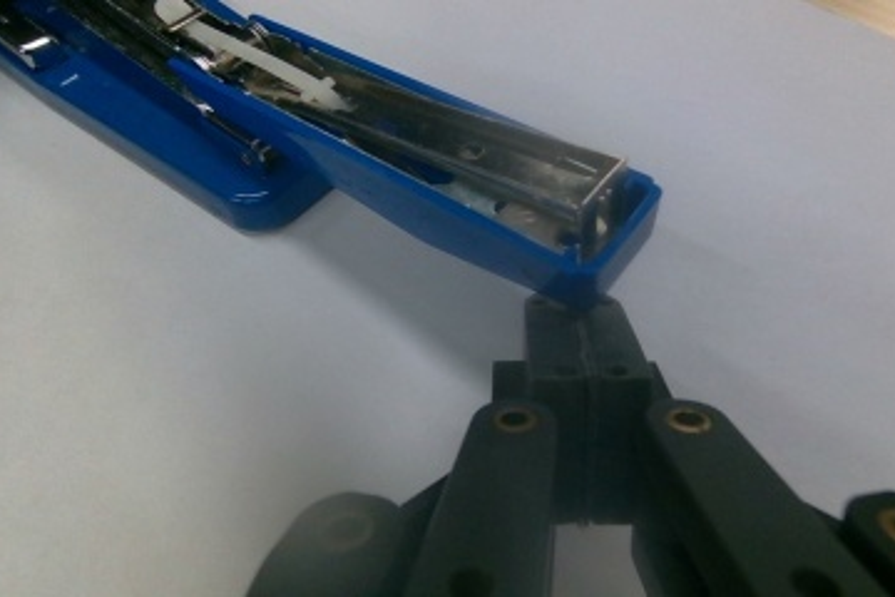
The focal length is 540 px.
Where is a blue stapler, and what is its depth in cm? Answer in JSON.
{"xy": [264, 118], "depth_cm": 11.7}
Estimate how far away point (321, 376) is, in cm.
11.9
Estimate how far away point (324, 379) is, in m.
0.118
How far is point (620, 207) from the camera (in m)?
0.086
